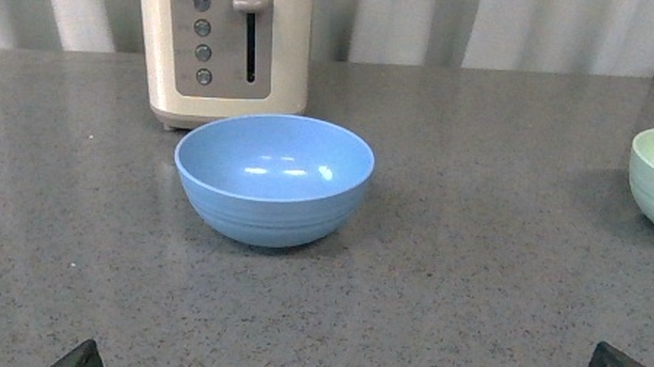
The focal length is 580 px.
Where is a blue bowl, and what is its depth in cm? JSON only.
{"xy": [274, 181], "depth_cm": 45.0}
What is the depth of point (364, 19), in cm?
75.4
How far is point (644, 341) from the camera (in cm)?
32.7
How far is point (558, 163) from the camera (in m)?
0.533
